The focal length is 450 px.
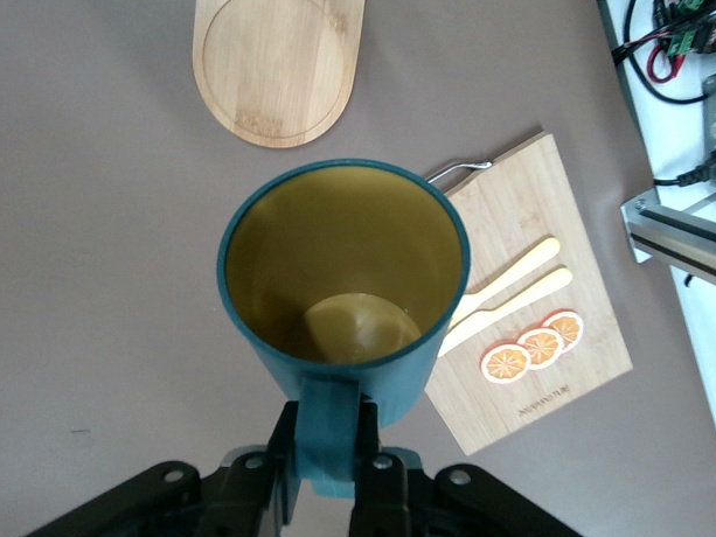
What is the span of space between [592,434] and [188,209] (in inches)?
23.44

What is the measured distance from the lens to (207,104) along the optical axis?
39.4 centimetres

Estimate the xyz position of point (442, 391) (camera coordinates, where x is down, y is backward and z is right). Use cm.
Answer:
(14.8, -54.1, 10.1)

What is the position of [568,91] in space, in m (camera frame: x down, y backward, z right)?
(-0.174, -0.444, 0.206)

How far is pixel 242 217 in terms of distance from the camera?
154 millimetres

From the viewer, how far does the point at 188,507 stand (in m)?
0.107

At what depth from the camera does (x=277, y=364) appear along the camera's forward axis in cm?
13.4

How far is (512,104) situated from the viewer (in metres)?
0.440

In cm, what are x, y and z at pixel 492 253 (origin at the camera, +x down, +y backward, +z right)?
(-1.5, -47.9, 14.2)

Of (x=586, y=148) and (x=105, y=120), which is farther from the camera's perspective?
(x=586, y=148)

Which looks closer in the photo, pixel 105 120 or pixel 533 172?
pixel 105 120

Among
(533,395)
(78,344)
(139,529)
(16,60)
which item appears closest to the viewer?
(139,529)

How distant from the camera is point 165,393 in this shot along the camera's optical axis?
50.3 cm

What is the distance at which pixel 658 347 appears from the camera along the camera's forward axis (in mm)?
577

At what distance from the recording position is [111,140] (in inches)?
15.81

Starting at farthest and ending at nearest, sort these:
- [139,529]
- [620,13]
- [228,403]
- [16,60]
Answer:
[228,403]
[620,13]
[16,60]
[139,529]

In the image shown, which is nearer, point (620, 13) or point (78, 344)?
point (620, 13)

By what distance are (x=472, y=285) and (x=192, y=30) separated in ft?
1.177

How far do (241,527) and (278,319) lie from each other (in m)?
0.110

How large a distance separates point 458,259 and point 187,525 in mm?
108

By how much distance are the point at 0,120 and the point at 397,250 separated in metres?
0.393

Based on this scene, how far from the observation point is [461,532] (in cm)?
10.3

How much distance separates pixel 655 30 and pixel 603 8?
0.193 ft
